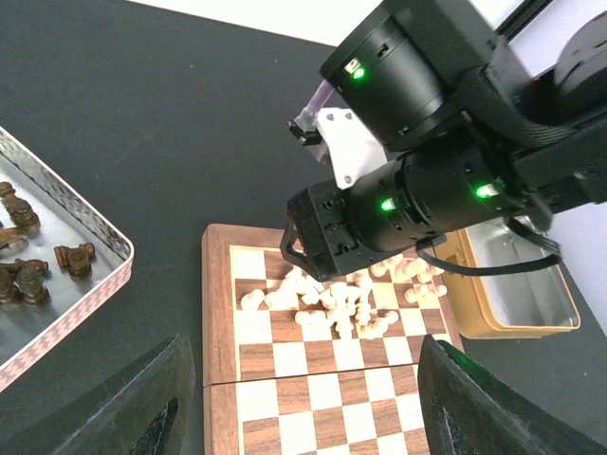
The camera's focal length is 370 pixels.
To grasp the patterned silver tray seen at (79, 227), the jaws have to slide left.
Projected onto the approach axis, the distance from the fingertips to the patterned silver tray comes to 8.3 inches.
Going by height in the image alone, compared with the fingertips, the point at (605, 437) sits lower.
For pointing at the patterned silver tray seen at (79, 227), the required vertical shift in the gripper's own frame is down.
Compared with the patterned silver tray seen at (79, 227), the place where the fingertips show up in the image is lower.
